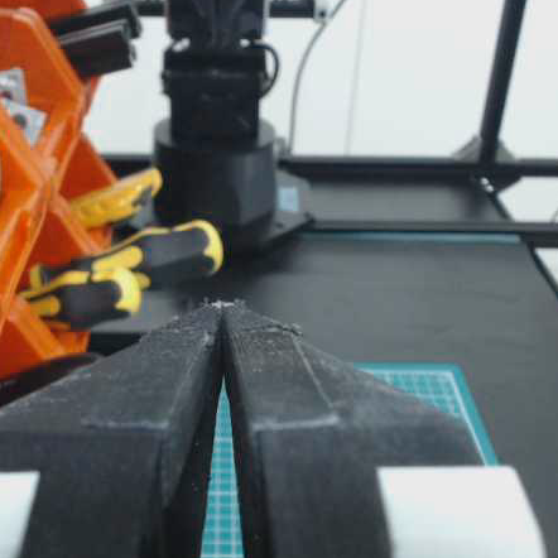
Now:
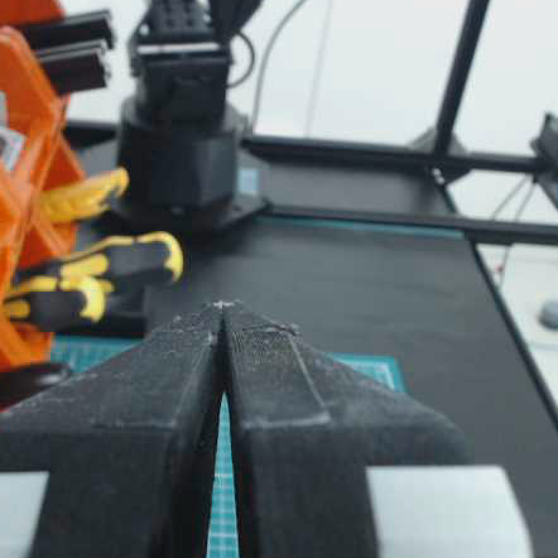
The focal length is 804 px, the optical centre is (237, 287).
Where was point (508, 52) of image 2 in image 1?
[544, 73]
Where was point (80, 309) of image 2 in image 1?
[114, 302]
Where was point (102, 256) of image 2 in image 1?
[137, 248]
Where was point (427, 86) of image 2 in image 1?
[464, 114]
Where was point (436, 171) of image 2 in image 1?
[484, 180]
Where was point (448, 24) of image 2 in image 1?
[481, 50]
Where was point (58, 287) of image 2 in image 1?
[90, 279]
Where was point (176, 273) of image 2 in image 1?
[216, 262]
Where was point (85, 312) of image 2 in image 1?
[119, 304]
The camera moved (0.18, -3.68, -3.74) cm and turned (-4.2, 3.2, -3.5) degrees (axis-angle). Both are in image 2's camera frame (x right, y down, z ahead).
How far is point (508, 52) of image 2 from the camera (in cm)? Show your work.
Same point in image 1: (544, 73)
Lens distortion: small
With the camera's turn undone = (544, 73) rotated by (4.2, -3.2, 3.5) degrees = (514, 32)
Disparity in y = 32 − 52 = -20 px
Pixels from centre = 32 − 287 = -255 px
Depth = (focal length × move down − pixels from centre × move ahead) ÷ disparity = (804 × (-3.68) − (-255) × (-3.74)) ÷ (-20) = (-2958.72 − 953.7) ÷ (-20) = -3912.42 ÷ (-20) = 195.6 cm
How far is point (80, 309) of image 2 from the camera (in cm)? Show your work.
Same point in image 1: (114, 302)
Lens distortion: small
With the camera's turn undone = (114, 302) rotated by (4.2, -3.2, 3.5) degrees = (68, 234)
Disparity in y = 234 − 309 = -75 px
Pixels from centre = 234 − 287 = -53 px
Depth = (focal length × move down − pixels from centre × move ahead) ÷ disparity = (804 × (-3.68) − (-53) × (-3.74)) ÷ (-75) = (-2958.72 − 198.22) ÷ (-75) = -3156.94 ÷ (-75) = 42.1 cm
